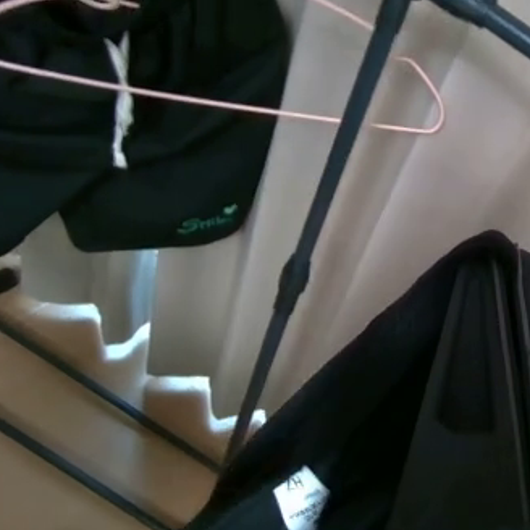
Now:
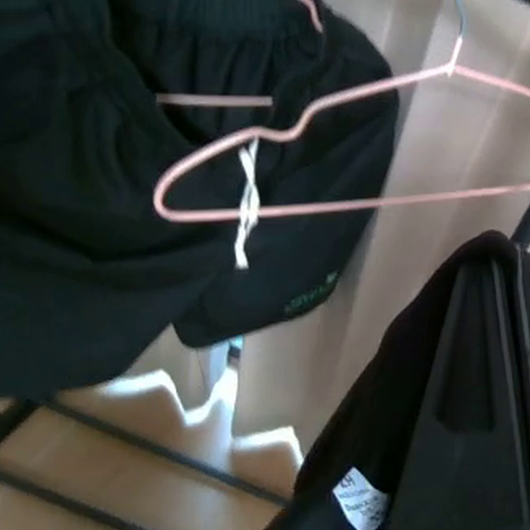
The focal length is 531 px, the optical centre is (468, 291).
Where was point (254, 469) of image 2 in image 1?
[166, 412]
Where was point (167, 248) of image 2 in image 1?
[40, 131]
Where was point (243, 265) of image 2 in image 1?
[122, 166]
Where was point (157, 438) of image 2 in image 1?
[74, 363]
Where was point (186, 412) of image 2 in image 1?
[106, 345]
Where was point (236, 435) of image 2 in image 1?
[151, 373]
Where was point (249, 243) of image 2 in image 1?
[131, 147]
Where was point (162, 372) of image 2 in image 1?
[94, 302]
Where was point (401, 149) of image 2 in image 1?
[291, 88]
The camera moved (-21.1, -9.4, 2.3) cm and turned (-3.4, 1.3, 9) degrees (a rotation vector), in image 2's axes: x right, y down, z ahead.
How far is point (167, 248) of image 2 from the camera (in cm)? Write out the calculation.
Match in image 1: (40, 131)
Lens distortion: too large to triangulate
Estimated depth: about 56.4 cm
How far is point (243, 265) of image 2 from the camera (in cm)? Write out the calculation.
Match in image 1: (122, 166)
Lens distortion: small
With the camera's turn undone = (122, 166) rotated by (3.4, -1.3, -9) degrees = (82, 189)
Disparity in x = 82 - 243 = -161 px
Pixels from centre = 82 - 468 = -386 px
Depth = (focal length * move right - pixels from centre * move ahead) / disparity = (531 * (-21.1) - (-386) * 2.3) / (-161) = (-11204.1 - (-887.8)) / (-161) = -10316.3 / (-161) = 64.1 cm
